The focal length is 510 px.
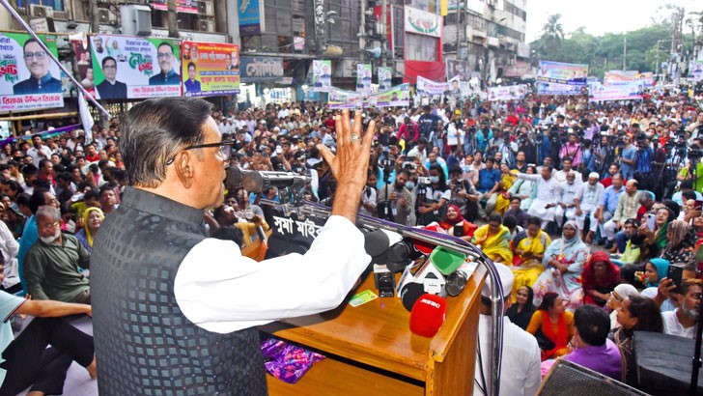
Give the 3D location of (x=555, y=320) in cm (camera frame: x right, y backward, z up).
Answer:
(168, -420, -101)

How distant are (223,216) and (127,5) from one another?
12380mm

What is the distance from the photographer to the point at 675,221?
5.05 m

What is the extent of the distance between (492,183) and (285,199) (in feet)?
25.3

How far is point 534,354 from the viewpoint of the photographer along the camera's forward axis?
2795mm

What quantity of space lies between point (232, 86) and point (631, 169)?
40.2 feet

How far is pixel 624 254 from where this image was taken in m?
5.95

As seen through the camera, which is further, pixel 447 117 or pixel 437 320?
pixel 447 117

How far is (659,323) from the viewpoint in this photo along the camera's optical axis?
3246 millimetres

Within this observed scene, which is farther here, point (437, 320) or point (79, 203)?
point (79, 203)

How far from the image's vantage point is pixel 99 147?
1077cm

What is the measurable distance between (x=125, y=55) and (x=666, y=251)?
41.6ft

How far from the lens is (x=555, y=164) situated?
10680mm

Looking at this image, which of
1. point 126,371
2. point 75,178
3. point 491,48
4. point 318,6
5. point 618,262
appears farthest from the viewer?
point 491,48

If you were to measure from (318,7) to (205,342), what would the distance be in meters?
25.2

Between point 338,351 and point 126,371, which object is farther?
point 338,351

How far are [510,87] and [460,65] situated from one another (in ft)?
62.8

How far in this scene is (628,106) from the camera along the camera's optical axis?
19.5 metres

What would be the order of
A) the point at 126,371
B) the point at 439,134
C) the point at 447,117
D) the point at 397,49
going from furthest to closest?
the point at 397,49 > the point at 447,117 > the point at 439,134 > the point at 126,371

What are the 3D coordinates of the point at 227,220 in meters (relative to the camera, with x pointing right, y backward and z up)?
(-1.34, -5.50, -0.25)

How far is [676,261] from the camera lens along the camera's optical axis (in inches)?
192

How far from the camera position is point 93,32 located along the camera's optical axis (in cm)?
1438

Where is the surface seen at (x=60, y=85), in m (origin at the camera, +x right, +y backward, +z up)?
(-6.40, -11.20, 2.47)
